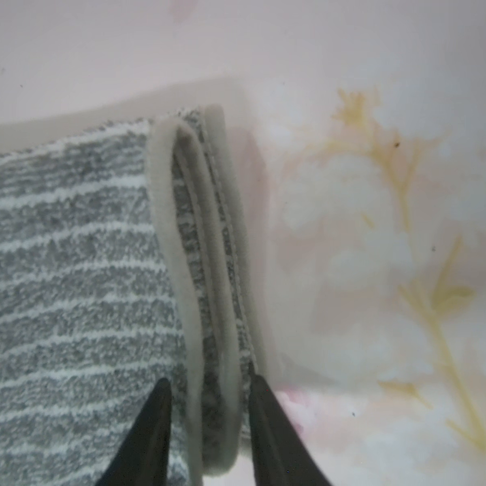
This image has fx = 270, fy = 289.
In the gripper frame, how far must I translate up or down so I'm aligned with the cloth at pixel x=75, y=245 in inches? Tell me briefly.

Go 1.7 in up.

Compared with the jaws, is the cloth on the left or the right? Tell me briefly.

Left, I think.

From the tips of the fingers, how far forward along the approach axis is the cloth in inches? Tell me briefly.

Approx. 0.9 in.

